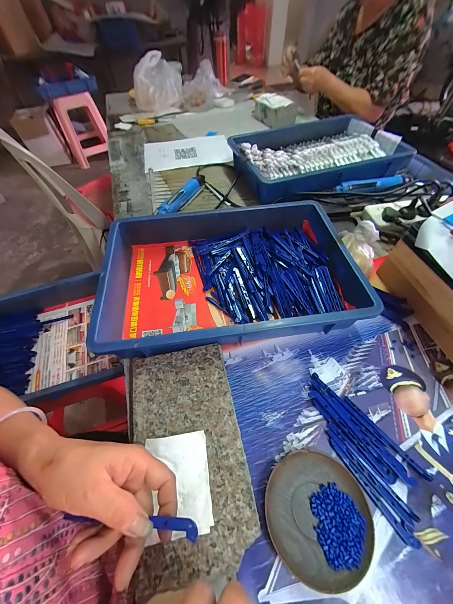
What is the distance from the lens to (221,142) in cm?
86.7

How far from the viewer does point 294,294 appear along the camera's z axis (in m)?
0.41

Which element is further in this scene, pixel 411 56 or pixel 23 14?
pixel 23 14

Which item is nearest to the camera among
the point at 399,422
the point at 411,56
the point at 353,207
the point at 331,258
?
the point at 399,422

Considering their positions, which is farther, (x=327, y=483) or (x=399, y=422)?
(x=399, y=422)

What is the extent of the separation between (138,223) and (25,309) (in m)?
0.43

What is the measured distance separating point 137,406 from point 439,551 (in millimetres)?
384

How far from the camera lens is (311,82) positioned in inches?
34.10

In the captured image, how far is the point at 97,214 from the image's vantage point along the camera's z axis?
0.85m

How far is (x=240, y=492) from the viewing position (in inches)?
10.26

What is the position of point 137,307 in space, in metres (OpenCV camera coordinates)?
(-0.167, 0.011, 0.428)

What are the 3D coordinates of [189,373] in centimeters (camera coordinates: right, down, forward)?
(-5.5, 10.6, 33.8)

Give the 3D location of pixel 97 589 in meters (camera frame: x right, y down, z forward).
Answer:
(-0.135, 0.303, 0.240)

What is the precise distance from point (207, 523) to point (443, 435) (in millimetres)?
327

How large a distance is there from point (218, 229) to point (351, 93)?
871mm

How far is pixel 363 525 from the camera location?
0.25m

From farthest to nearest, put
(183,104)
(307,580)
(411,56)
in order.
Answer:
(183,104), (411,56), (307,580)

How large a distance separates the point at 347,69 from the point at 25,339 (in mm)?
1436

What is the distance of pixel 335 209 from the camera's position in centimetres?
54.6

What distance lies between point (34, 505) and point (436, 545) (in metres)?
0.42

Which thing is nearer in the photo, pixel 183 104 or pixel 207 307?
pixel 207 307

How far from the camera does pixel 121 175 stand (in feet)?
2.41

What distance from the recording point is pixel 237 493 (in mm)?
260
